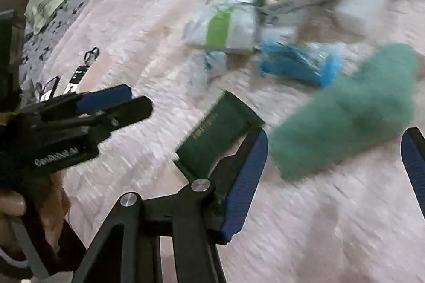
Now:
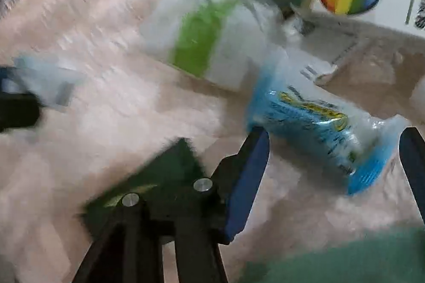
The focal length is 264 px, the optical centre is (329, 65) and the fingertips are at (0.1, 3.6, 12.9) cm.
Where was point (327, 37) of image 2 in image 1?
[284, 18]
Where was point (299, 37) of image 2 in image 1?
[271, 24]
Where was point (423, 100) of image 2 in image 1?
[345, 21]
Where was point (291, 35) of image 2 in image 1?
[267, 24]
